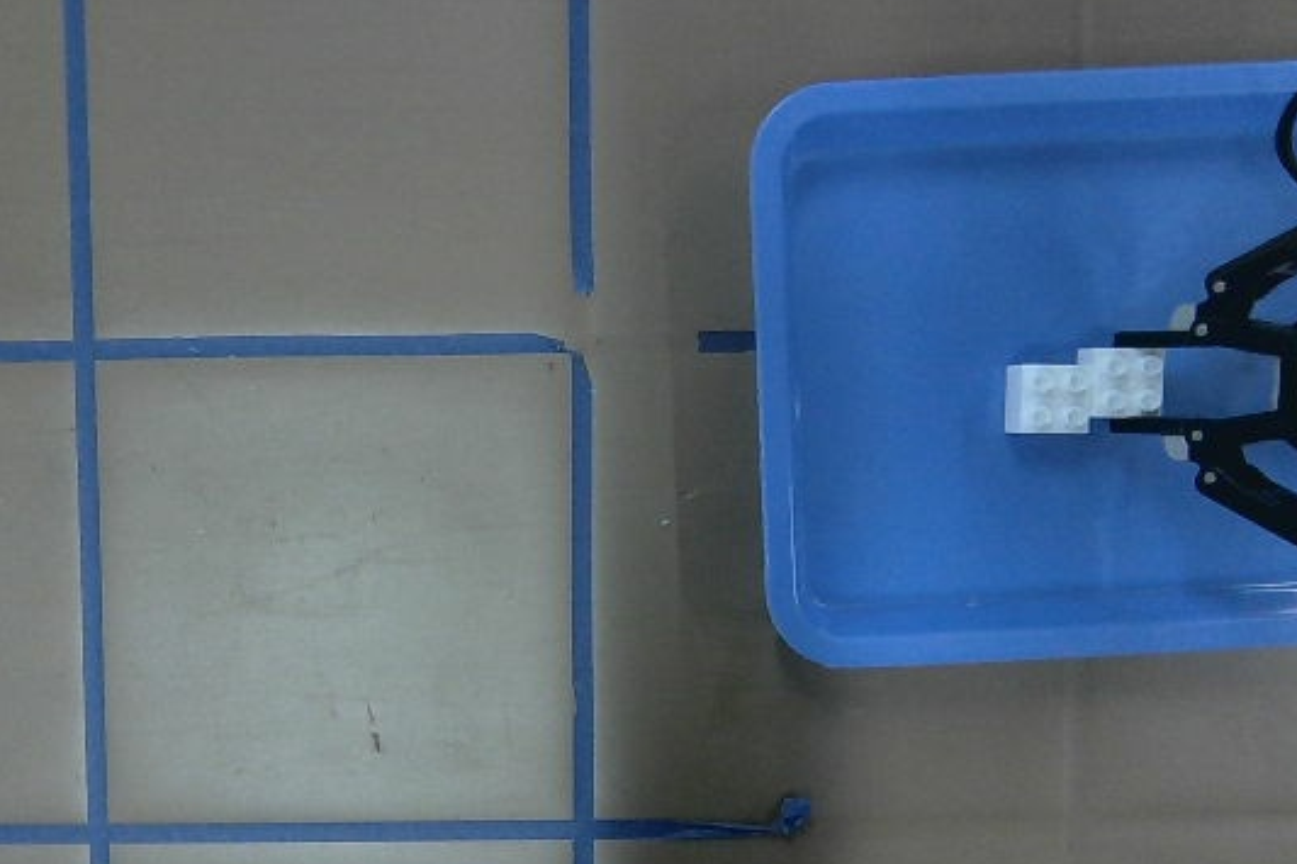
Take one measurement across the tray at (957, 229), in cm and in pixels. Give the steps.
Actual size ≈ 26.4 cm
Edges: (1030, 73), (1054, 656)
Size in pixels = √((1054 − 1030)² + (656 − 73)²) = 583 px
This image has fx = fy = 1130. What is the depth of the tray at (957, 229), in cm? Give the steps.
Distance from the camera = focal length × actual size ÷ size in pixels = 1130 × 26.4 ÷ 583 = 51.2 cm
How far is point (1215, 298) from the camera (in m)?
0.488
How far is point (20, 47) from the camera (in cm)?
53.7
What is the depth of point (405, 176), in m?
0.540
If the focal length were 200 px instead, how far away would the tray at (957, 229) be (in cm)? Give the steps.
Distance from the camera = focal length × actual size ÷ size in pixels = 200 × 26.4 ÷ 583 = 9.1 cm
